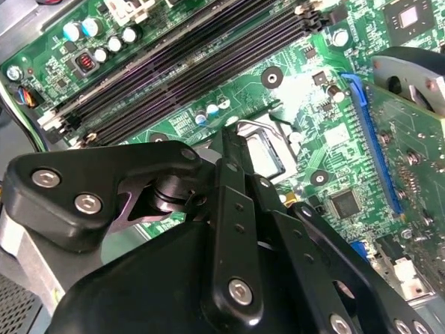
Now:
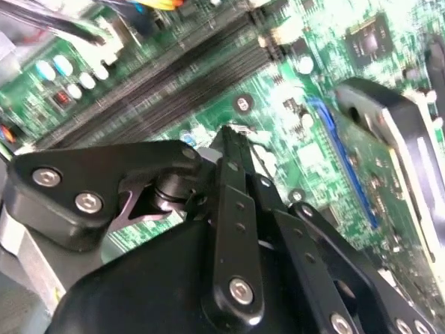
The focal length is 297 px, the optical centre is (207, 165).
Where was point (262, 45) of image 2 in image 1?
[298, 11]
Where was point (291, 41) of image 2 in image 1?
[330, 6]
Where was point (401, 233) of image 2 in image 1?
[434, 214]
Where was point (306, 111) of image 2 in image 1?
[335, 87]
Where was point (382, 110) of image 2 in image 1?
[433, 75]
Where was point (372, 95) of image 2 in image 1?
[421, 61]
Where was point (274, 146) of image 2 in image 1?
[299, 124]
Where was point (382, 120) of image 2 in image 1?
[432, 86]
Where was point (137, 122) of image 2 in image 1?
[161, 91]
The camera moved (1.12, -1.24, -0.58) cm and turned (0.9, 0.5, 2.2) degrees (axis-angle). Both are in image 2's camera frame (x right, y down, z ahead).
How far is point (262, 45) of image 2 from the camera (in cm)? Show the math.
Same point in image 1: (298, 11)
Lens distortion: small
Corrected for the turn = (298, 11) rotated by (-0.9, -0.5, -2.2) degrees = (289, 14)
Shift in y = 14 - 45 = -31 px
Pixels from centre = 14 - 165 = -151 px
Depth = (focal length × move down - pixels from centre × move ahead) / shift = (297 × (-1.24) - (-151) × (-0.58)) / (-31) = (-368.28 - 87.58) / (-31) = -455.86 / (-31) = 14.7 cm
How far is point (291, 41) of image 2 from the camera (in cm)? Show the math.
Same point in image 1: (330, 6)
Lens distortion: small
Corrected for the turn = (330, 6) rotated by (-0.9, -0.5, -2.2) degrees = (320, 8)
Shift in y = 8 - 41 = -33 px
Pixels from centre = 8 - 165 = -157 px
Depth = (focal length × move down - pixels from centre × move ahead) / shift = (297 × (-1.24) - (-157) × (-0.58)) / (-33) = (-368.28 - 91.06) / (-33) = -459.34 / (-33) = 13.9 cm
